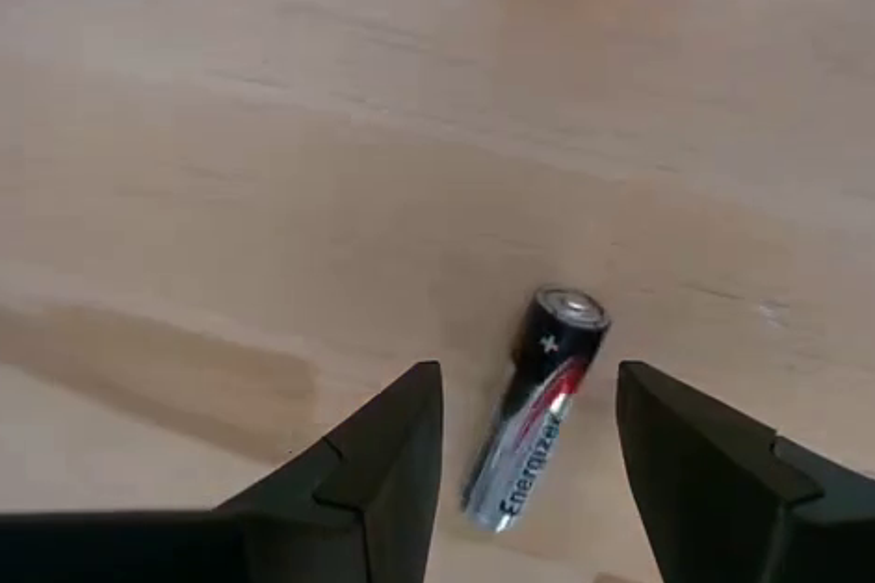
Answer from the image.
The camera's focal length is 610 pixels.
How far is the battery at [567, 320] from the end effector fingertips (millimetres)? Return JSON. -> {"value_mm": 13}
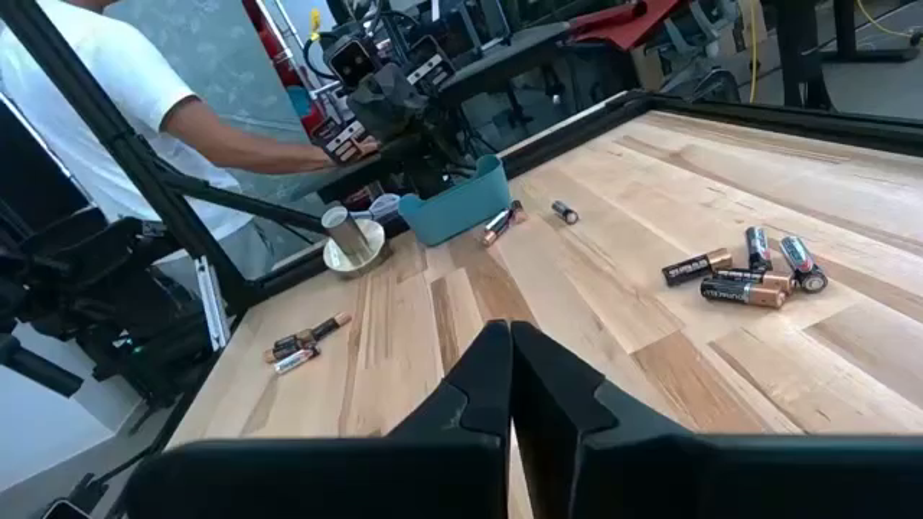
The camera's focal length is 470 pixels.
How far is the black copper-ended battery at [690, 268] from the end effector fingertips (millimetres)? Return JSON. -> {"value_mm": 285}
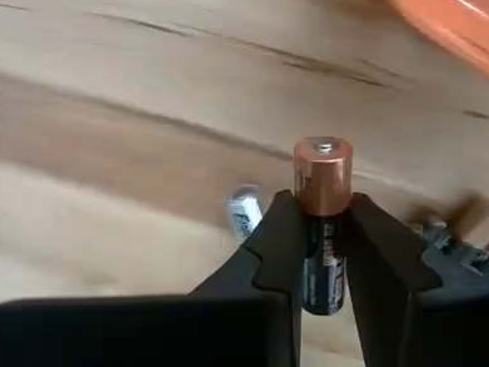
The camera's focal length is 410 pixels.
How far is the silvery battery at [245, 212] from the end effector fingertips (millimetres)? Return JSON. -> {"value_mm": 68}
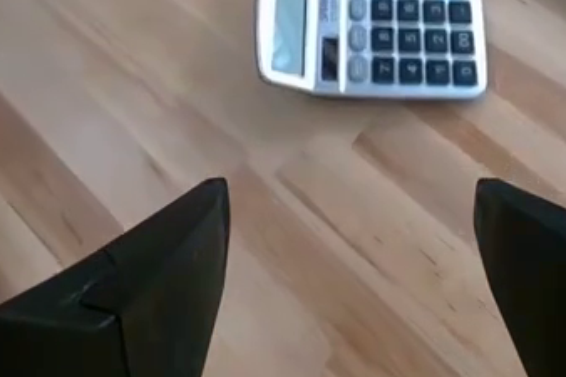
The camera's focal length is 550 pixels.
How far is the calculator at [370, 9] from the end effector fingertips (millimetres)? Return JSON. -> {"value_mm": 260}
